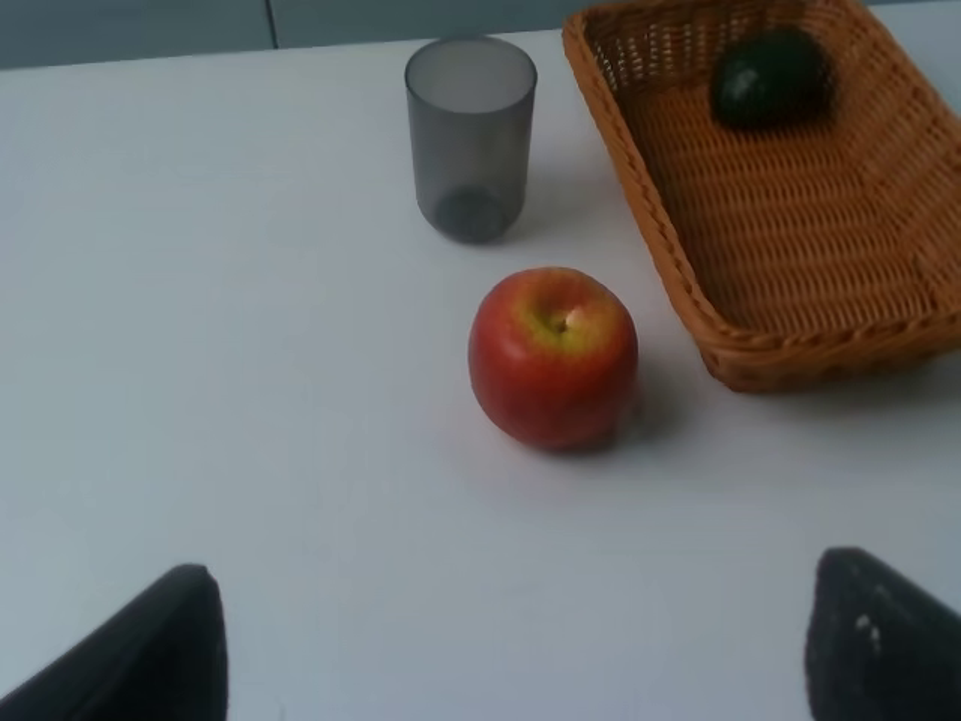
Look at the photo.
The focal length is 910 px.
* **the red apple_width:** 7.4 cm.
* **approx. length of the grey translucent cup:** 10.9 cm.
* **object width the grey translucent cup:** 6.2 cm.
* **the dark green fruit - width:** 5.9 cm.
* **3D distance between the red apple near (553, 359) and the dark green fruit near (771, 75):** 27.0 cm.
